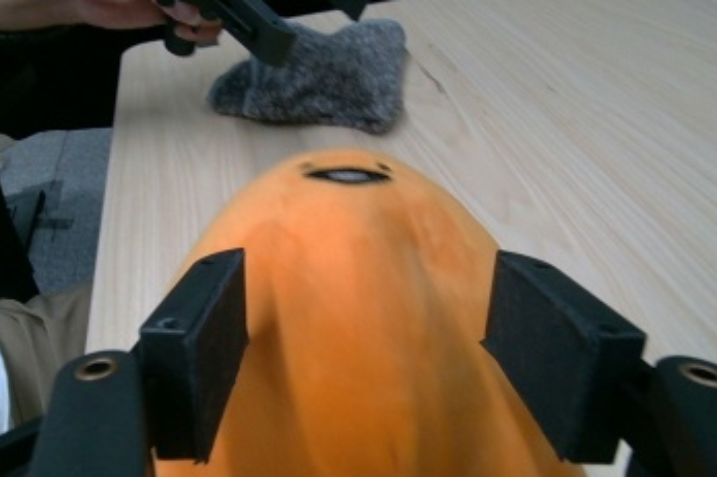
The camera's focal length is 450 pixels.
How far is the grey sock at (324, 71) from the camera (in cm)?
35.6
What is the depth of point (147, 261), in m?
0.26
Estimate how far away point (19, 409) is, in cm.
27.5
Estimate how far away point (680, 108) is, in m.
0.33
